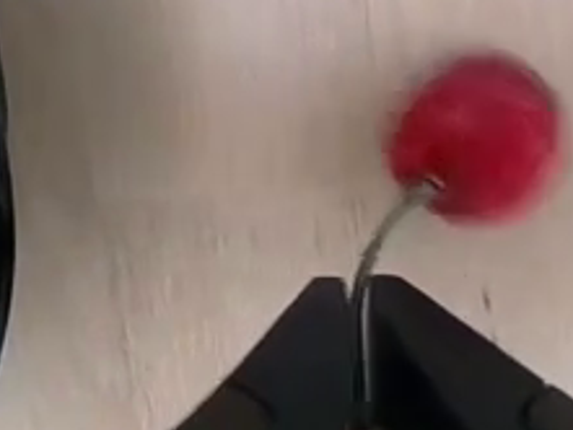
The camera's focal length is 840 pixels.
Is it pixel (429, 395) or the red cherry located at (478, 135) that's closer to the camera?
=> pixel (429, 395)
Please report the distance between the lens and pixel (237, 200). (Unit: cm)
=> 12.7 cm
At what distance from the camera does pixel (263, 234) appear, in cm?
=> 12.8 cm
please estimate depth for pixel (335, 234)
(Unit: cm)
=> 12.6 cm
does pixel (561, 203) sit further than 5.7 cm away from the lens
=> yes
